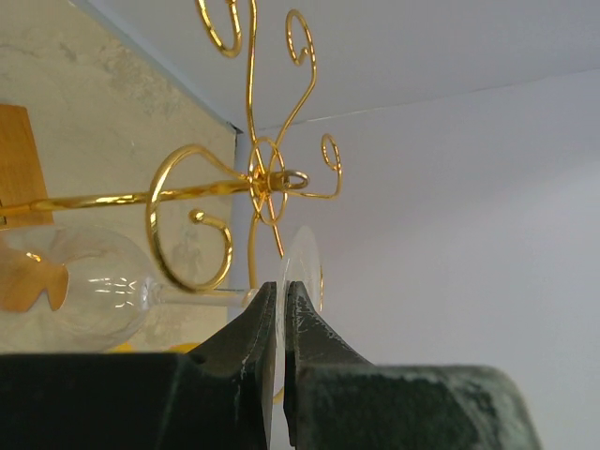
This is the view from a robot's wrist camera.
Operator: What's the distance to the spot at pixel 496,435 from the camera position?
Robot: I'd estimate 0.029 m.
Operator: The spot at pixel 66,75 nearer to the lens than the spot at pixel 471,234? True or false?
Robot: true
Operator: Compared with the spot at pixel 191,267, is the spot at pixel 22,103 closer to the camera? True or false?
Robot: true
Operator: Does the camera see the spot at pixel 276,173 at a greater distance than the spot at pixel 444,16? True or false?
Robot: false
